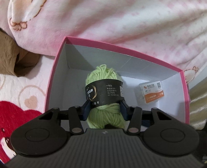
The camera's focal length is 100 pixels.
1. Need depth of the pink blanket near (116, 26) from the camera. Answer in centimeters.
14.3 centimeters
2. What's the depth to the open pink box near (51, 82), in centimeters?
10.1 centimeters
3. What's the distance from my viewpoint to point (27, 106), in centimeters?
15.7 centimeters
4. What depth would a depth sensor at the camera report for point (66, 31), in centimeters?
13.2 centimeters
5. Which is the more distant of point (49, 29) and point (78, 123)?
point (49, 29)
